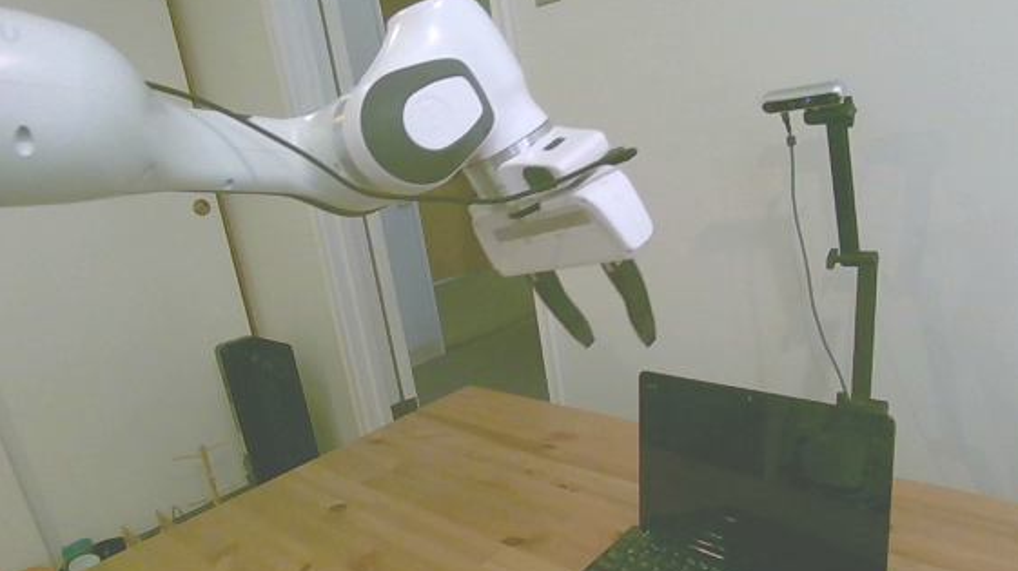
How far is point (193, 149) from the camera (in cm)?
52.2
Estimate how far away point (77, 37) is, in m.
0.397
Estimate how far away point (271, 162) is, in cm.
57.3
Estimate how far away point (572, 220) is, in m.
0.623
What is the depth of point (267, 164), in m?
0.570
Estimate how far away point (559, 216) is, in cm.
63.0
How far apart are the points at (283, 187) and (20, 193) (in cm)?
20.7
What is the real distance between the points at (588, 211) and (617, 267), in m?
0.060
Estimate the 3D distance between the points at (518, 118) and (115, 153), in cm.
29.1
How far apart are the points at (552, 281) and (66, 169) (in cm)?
41.1
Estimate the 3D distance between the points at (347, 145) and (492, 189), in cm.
12.8
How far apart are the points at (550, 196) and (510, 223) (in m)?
0.092
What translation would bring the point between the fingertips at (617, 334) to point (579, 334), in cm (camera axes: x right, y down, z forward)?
-3.8, 0.1, 2.2
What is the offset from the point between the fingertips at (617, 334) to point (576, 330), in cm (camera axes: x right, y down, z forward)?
-4.1, -0.3, 2.2
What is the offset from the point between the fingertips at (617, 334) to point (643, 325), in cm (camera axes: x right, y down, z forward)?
2.1, -1.0, -4.7
